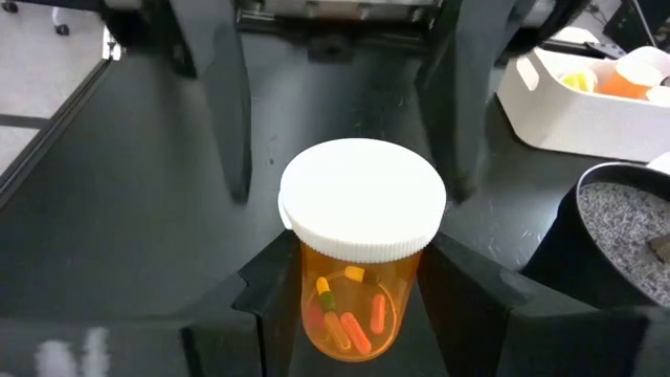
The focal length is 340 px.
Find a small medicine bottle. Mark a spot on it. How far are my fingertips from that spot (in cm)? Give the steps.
Where the fingertips would meet: at (365, 245), depth ≈ 10.9 cm
Small medicine bottle: at (361, 200), depth ≈ 8.5 cm
Ahead = object depth - fingertip depth = 8.5 - 10.9 = -2.4 cm
Right of the fingertips ≈ -0.3 cm
Down from the fingertips ≈ -1.5 cm
Straight-line distance = sqrt(ahead^2 + right^2 + down^2) = sqrt((-2.4)^2 + (-0.3)^2 + (-1.5)^2) = 2.8 cm
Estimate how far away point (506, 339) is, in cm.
6.0
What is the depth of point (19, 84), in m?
1.56
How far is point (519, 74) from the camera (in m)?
0.40
